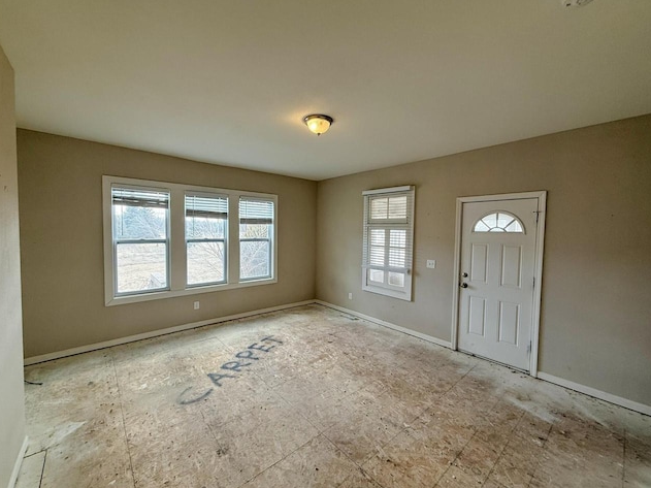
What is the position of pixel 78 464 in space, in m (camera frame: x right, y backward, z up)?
(-1.65, -1.79, -1.48)

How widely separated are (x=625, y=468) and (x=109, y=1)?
4182mm

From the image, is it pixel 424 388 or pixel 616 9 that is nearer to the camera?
pixel 616 9

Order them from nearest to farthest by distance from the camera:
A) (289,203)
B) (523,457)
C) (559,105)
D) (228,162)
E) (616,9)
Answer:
(616,9), (523,457), (559,105), (228,162), (289,203)

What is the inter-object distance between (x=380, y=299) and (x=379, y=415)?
241cm

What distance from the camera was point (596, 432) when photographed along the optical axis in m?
2.19

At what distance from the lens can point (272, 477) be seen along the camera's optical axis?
173cm

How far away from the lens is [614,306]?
258 centimetres

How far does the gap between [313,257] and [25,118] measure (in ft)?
14.8

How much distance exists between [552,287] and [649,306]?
68 cm

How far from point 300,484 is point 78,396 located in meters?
2.31

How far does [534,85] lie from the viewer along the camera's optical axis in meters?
1.97

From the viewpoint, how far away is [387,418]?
230 cm

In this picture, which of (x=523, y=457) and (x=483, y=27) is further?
(x=523, y=457)

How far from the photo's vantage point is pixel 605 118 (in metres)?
2.50

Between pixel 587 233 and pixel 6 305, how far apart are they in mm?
4719

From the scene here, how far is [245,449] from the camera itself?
1.94 meters

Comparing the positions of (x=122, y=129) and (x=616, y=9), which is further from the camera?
(x=122, y=129)

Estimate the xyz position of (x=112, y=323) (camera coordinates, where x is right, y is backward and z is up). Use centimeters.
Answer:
(-287, -359, -107)

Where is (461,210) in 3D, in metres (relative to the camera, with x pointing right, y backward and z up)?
(1.84, -3.62, 0.45)

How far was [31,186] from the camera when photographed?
302 cm

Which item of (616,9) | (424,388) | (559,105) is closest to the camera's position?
(616,9)

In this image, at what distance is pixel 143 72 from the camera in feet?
6.15
